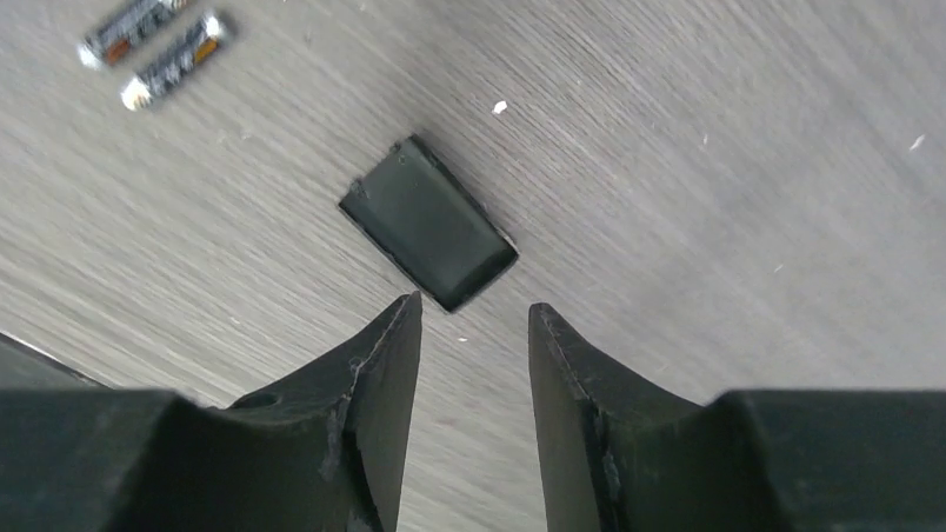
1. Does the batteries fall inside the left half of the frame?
Yes
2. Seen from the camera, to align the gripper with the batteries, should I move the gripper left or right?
Left
